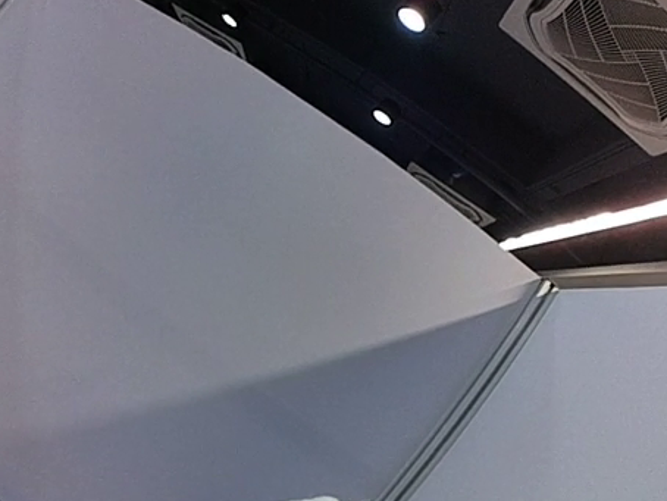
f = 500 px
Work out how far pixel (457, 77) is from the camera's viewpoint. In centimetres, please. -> 334.8 cm
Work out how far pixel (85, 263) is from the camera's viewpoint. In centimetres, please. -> 77.8 cm
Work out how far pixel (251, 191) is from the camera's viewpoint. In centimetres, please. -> 79.0 cm
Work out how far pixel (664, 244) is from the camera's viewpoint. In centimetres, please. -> 245.9 cm
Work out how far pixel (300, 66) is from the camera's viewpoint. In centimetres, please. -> 401.7 cm
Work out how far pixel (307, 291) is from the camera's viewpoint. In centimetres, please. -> 78.0 cm
